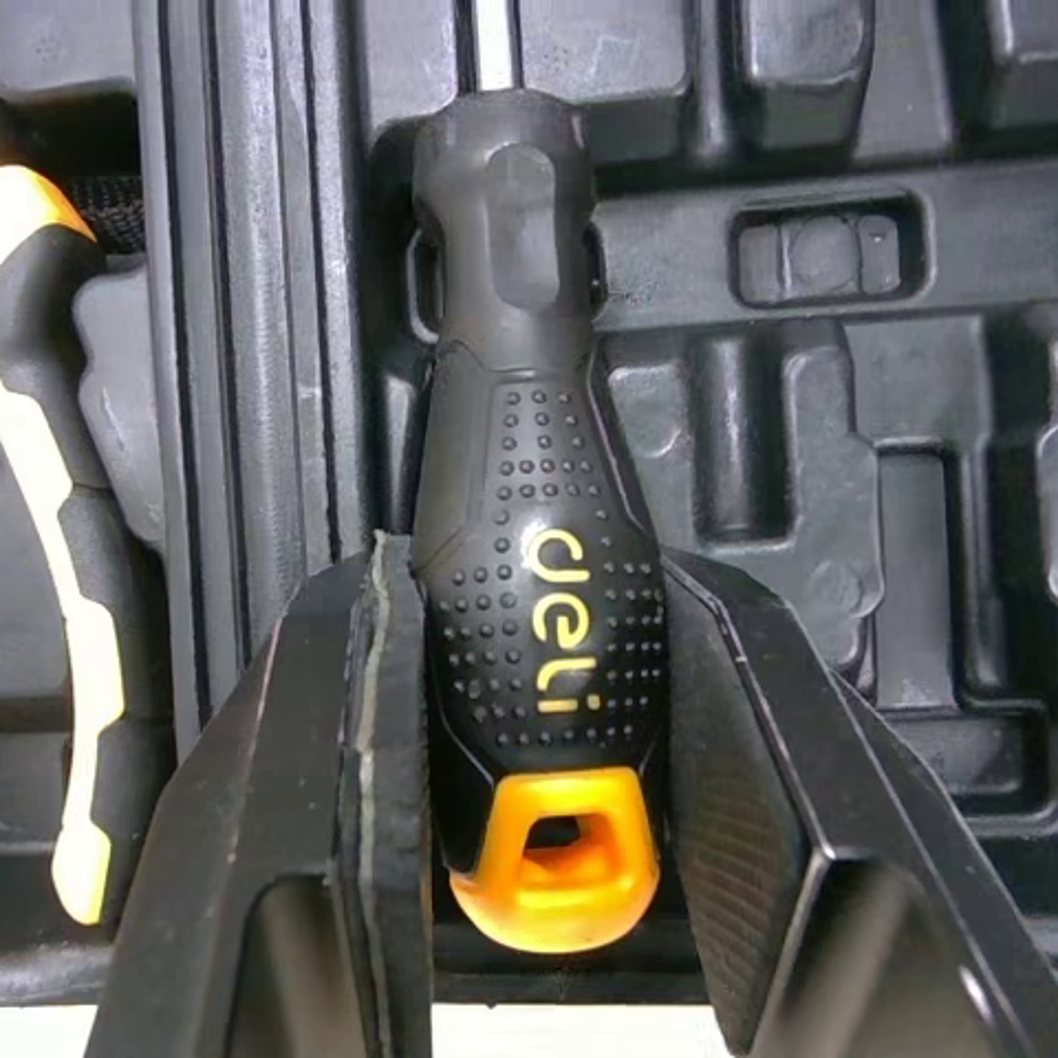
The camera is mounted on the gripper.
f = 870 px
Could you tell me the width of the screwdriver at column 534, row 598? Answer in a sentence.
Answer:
The real-world width of the screwdriver at column 534, row 598 is close to 23 millimetres.
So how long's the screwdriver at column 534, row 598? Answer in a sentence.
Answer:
Judging from the image, the screwdriver at column 534, row 598 is about 85 millimetres long.
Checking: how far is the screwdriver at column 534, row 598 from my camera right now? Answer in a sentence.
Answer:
The screwdriver at column 534, row 598 has a depth from the camera of 78 millimetres.
